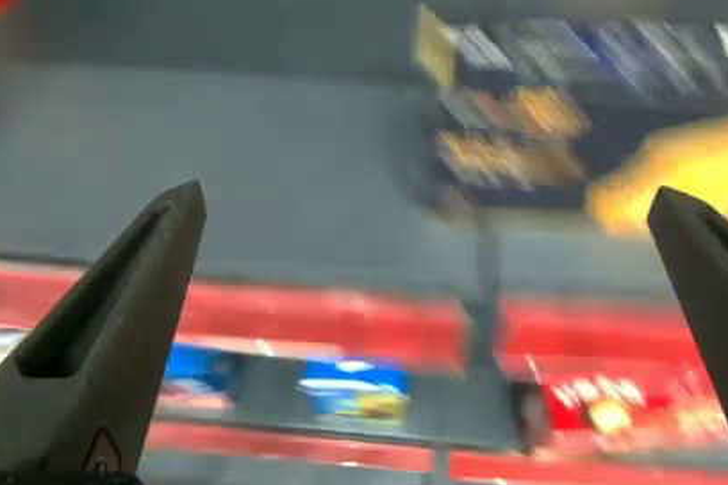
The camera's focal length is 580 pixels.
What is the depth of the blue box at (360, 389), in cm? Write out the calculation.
Actual size ≈ 10.4 cm
Edges: (300, 384), (407, 394)
Size in pixels = sqrt((407 - 300)^2 + (394 - 384)^2) = 107 px
Distance = focal length * actual size / size in pixels = 580 * 10.4 / 107 = 56.4 cm
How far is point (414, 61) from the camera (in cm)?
37.0
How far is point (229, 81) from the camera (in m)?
0.364
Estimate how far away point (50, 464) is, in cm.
6.5
